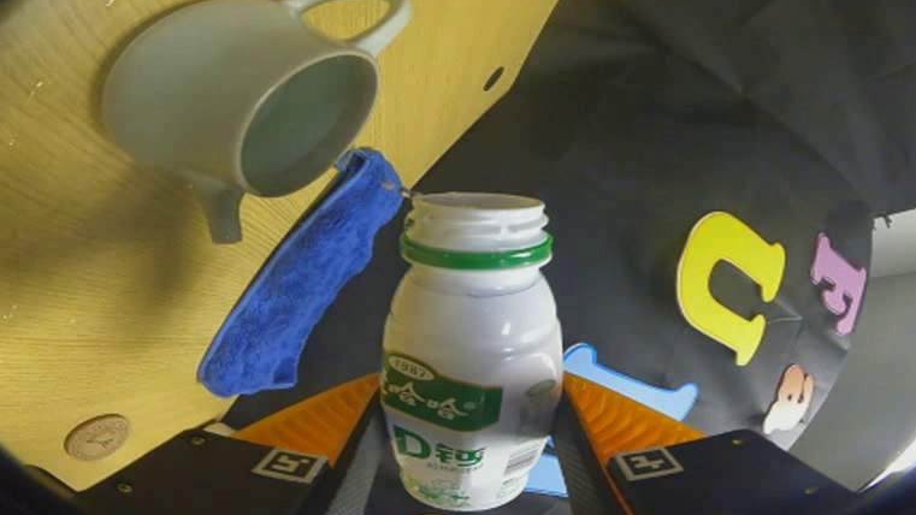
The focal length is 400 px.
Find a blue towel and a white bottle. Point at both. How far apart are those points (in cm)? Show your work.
Blue towel: pixel (323, 254), depth ~ 33.5 cm
White bottle: pixel (472, 329), depth ~ 9.9 cm
Gap in the image plane ~ 11.0 cm
Depth gap = 33.5 - 9.9 = 23.6 cm
Total distance = sqrt(gap in the image plane**2 + depth gap**2) = sqrt(11.0**2 + 23.6**2) = 26.0 cm
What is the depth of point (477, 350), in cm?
9.9
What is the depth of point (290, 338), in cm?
35.0
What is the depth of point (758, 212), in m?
0.60
